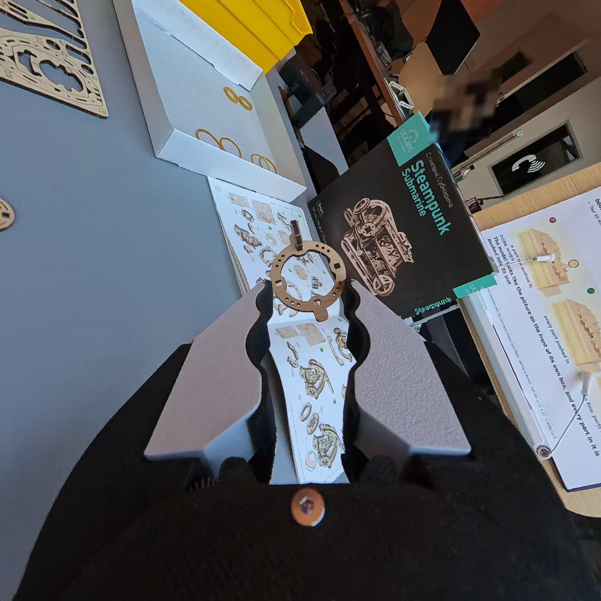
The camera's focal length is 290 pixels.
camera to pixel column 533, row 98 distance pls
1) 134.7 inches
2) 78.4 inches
1)
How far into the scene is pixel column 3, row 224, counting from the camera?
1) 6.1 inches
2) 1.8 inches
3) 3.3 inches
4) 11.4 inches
1)
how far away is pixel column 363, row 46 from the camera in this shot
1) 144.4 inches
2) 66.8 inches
2)
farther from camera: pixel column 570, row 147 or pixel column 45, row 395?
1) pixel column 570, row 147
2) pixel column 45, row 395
1)
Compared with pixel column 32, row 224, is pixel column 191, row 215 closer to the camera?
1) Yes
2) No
2)
